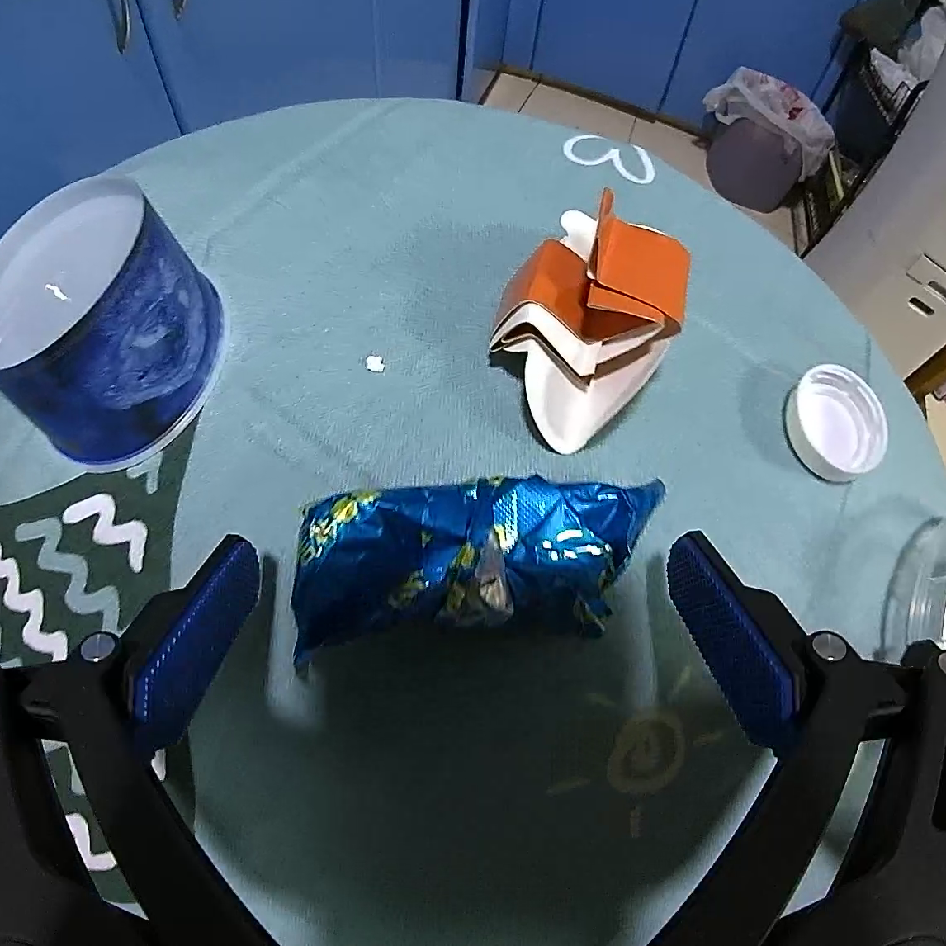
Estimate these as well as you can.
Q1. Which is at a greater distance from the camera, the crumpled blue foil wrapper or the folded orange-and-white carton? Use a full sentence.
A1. Of the crumpled blue foil wrapper and the folded orange-and-white carton, the one with the larger depth is the folded orange-and-white carton.

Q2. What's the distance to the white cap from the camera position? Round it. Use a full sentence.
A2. Relative to the camera, the white cap sits at a depth of 14 centimetres.

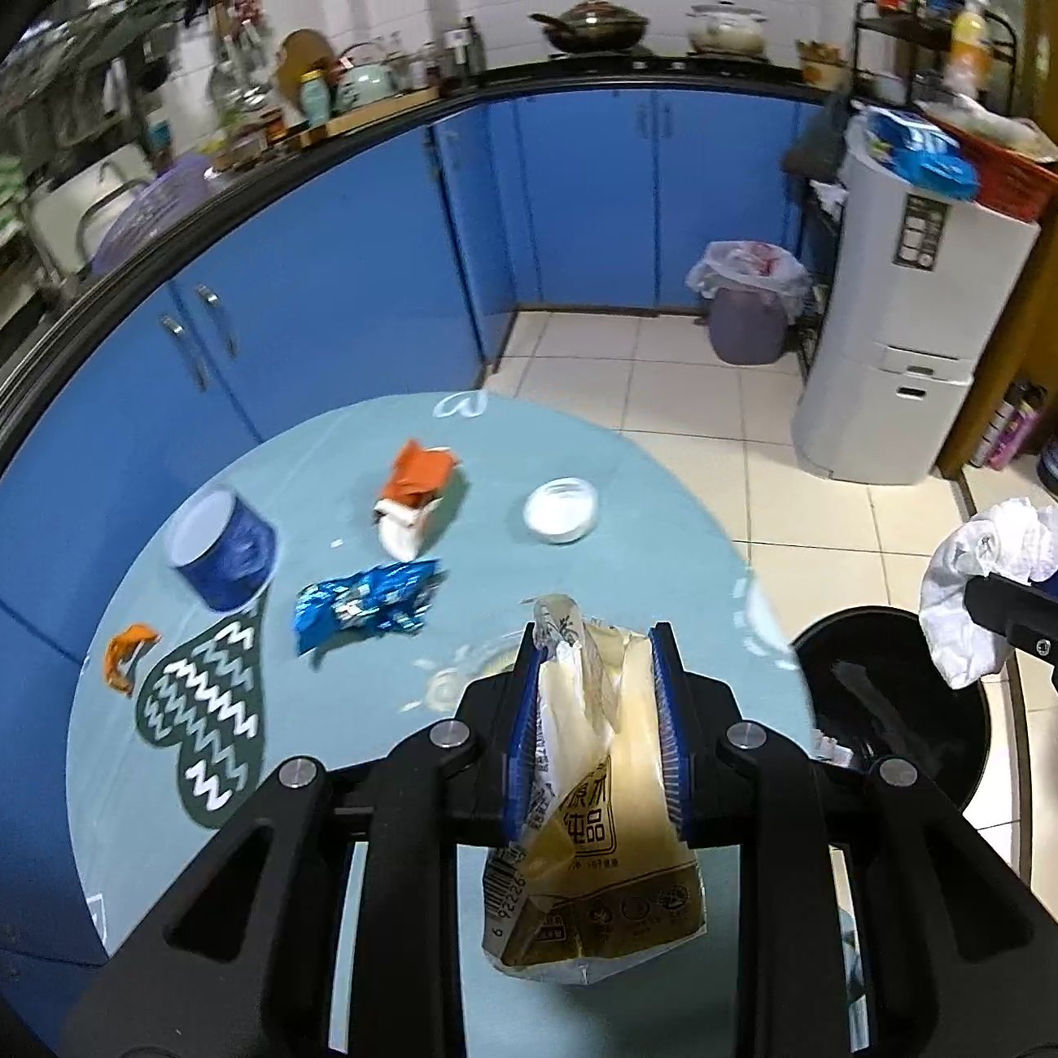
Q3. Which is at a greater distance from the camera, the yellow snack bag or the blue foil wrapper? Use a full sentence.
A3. Of the yellow snack bag and the blue foil wrapper, the one with the larger depth is the blue foil wrapper.

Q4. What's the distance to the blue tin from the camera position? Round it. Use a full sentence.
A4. Relative to the camera, the blue tin sits at a depth of 25 centimetres.

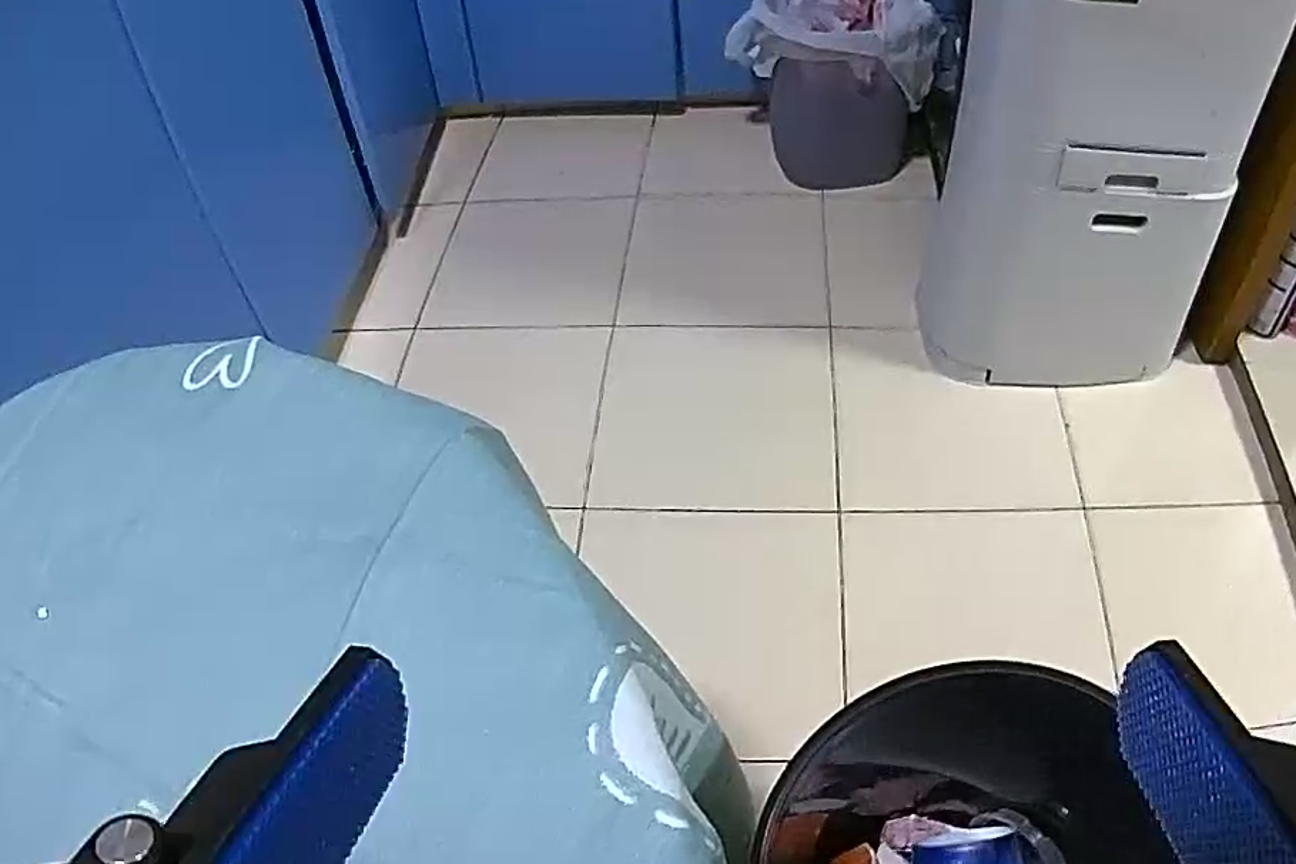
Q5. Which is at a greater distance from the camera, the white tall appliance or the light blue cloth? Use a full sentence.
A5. Of the white tall appliance and the light blue cloth, the one with the larger depth is the white tall appliance.

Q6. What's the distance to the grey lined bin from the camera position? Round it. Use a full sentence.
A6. Relative to the camera, the grey lined bin sits at a depth of 126 centimetres.

